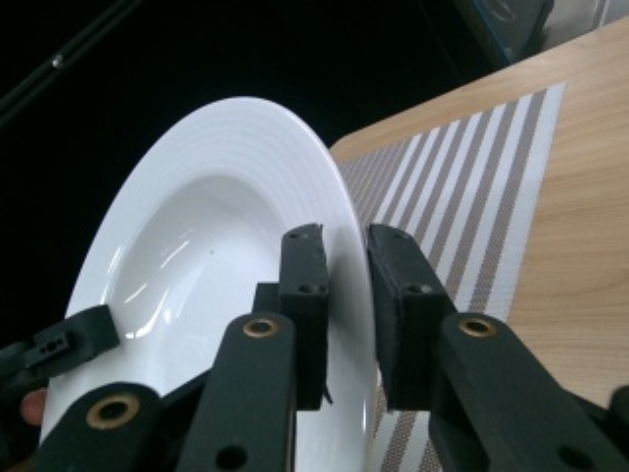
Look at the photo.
more distant of the placemat located at (464, 197) / the plate located at (197, 256) = the placemat
line length the plate located at (197, 256) to point (565, 28) = 203.5 cm
point (114, 136)/point (307, 256) farther from lens = point (114, 136)
